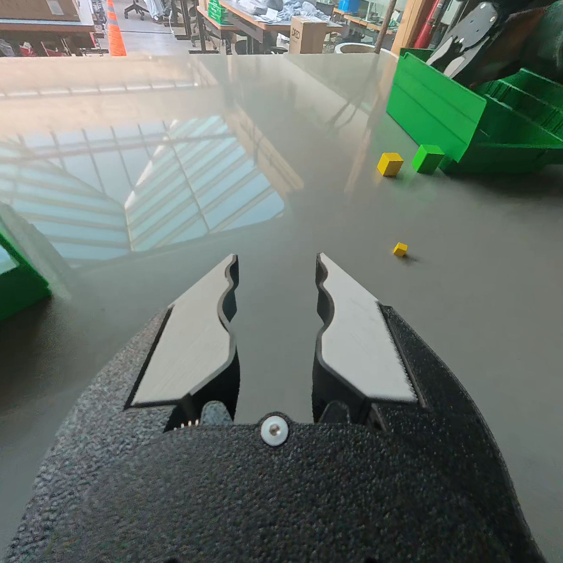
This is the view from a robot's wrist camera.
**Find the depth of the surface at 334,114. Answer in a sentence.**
The surface at 334,114 is at a depth of 50.3 cm.

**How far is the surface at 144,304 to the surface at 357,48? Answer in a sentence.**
The straight-line distance between the surface at 144,304 and the surface at 357,48 is 274.3 cm.

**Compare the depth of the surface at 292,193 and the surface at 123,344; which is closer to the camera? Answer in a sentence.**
When the surface at 292,193 and the surface at 123,344 are compared by distance to the camera, the closer is the surface at 123,344.

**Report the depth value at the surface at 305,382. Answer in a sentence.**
From the lens, the surface at 305,382 is about 18.6 cm away.

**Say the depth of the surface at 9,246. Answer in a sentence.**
The surface at 9,246 is at a depth of 15.8 cm.

